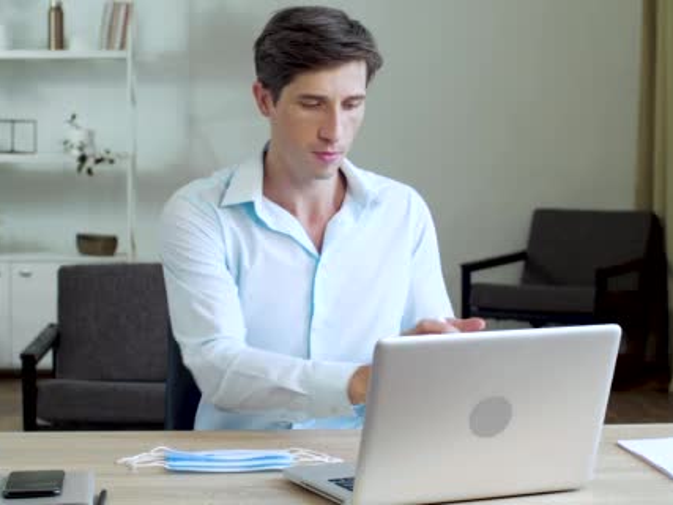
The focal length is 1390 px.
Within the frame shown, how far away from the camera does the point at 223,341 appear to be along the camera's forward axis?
220 cm

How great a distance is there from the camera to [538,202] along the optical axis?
672cm

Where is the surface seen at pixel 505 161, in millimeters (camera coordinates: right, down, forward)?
(807, -434, 6689)

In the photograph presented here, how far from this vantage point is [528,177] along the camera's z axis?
6.70m

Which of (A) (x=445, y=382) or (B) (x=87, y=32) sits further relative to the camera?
(B) (x=87, y=32)

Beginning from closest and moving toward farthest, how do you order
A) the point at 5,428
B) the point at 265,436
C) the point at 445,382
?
the point at 445,382 → the point at 265,436 → the point at 5,428

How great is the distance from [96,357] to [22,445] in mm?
2289

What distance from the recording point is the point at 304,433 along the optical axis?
2103 millimetres

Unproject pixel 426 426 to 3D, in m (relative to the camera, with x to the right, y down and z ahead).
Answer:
(0.11, 0.21, 1.65)

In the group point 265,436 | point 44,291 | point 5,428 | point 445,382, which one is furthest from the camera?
point 44,291

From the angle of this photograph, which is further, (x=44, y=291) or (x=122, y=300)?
(x=44, y=291)

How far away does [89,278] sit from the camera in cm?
435

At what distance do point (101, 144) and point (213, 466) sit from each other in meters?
4.91

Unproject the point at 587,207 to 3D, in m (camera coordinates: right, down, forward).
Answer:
(1.21, -0.22, 6.74)

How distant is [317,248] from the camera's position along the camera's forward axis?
2.40 m

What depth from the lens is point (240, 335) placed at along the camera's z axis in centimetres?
225

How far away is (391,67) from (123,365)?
9.11ft

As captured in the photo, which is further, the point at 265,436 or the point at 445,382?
the point at 265,436

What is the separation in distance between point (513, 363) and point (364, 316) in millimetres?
742

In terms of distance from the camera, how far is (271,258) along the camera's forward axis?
2.35m

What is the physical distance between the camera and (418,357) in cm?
160

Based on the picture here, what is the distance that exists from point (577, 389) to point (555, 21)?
509cm

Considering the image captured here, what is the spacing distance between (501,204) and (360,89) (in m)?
4.55
